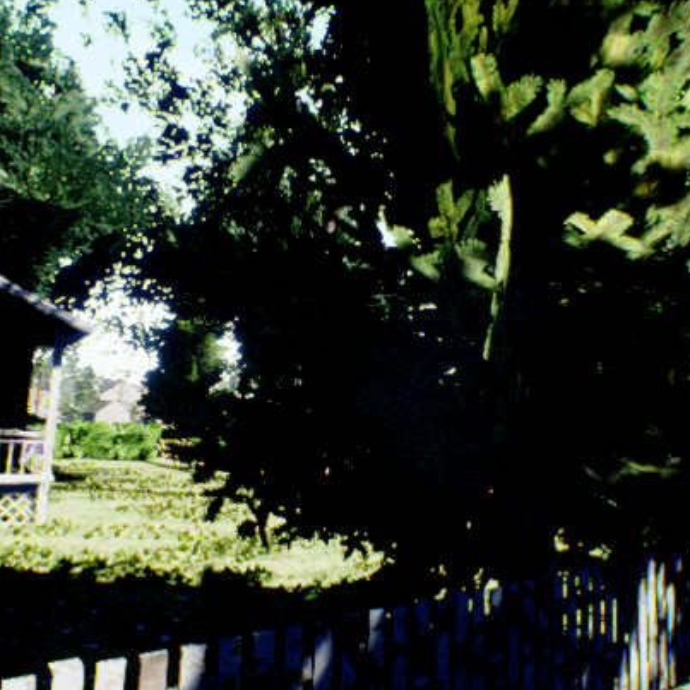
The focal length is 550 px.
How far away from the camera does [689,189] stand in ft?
12.3

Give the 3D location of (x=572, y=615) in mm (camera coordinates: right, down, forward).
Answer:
(1860, 2236, 4496)

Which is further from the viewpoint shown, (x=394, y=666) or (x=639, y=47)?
(x=639, y=47)

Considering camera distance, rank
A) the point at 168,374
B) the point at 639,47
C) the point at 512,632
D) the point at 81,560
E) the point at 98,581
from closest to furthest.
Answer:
the point at 512,632, the point at 639,47, the point at 98,581, the point at 81,560, the point at 168,374

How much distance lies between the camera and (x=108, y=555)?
9.50 metres

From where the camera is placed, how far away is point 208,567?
889 cm

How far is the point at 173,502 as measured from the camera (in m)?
16.4

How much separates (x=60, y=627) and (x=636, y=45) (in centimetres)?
807

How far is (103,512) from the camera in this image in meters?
13.9

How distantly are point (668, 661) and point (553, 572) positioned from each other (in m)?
1.66

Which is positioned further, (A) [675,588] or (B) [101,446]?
(B) [101,446]

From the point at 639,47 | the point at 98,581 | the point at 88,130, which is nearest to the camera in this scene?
the point at 639,47

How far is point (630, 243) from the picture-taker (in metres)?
3.06

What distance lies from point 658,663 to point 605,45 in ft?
18.3

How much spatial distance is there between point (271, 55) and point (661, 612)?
15.4 meters

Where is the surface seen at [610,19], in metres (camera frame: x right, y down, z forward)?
(2.04, -2.51, 4.40)

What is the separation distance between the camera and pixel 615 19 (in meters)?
4.39

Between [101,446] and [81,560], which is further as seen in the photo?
[101,446]

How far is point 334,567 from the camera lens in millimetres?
9524

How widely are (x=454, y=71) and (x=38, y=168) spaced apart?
103ft

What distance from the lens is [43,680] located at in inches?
186

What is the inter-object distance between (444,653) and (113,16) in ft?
57.8

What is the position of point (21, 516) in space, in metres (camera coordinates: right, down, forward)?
(-7.83, 4.16, 12.84)
